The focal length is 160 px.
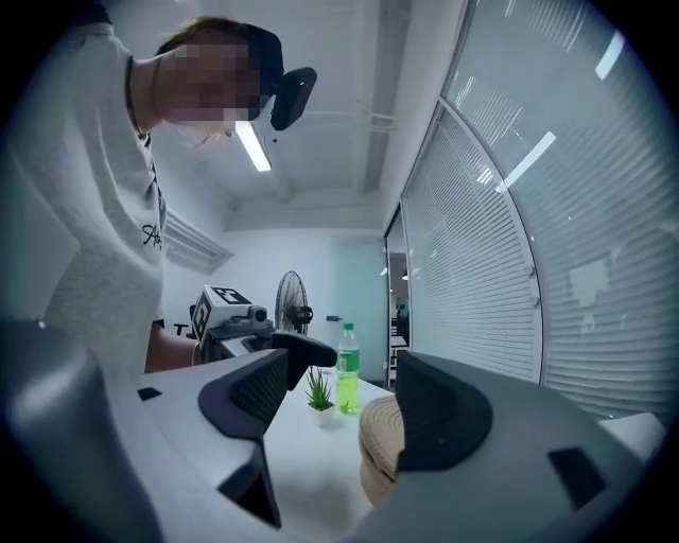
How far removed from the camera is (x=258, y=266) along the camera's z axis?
241.5 cm

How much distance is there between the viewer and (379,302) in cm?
220.6

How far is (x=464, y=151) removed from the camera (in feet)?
1.928

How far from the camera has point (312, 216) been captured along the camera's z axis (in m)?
2.643

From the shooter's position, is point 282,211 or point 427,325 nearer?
point 427,325

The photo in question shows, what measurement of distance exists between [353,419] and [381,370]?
2017 mm

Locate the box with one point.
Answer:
(380, 445)

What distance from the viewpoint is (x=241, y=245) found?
253.3cm

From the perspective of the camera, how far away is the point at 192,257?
6.838 ft

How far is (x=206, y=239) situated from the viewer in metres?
1.863

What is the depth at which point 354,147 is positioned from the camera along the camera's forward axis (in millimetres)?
1942

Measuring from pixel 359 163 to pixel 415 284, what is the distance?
1.988 m

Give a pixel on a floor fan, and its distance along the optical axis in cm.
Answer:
[292,313], 132.3 cm

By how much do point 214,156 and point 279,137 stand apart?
42.99 inches

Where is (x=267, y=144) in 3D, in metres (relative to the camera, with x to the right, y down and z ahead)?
(-1.047, -1.855, 1.824)

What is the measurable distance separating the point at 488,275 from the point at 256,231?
9.982ft

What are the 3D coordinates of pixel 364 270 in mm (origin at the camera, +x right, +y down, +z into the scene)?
(343, -41, 2318)

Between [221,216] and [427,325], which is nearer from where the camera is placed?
[427,325]

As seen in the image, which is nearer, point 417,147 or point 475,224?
point 475,224
